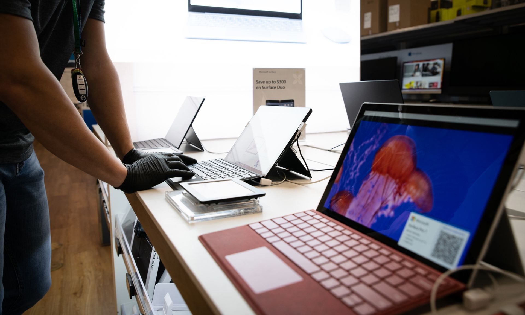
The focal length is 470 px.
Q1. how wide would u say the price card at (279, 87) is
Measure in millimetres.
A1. 208 millimetres

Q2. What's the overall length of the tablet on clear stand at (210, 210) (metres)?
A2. 0.195 metres

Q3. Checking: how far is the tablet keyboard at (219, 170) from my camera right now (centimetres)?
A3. 128.0 centimetres

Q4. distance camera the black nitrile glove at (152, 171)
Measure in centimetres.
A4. 115.2 centimetres

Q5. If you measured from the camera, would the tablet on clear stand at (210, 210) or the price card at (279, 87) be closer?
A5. the tablet on clear stand

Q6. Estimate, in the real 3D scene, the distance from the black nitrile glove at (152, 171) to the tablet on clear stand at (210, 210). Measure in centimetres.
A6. 25.5 centimetres

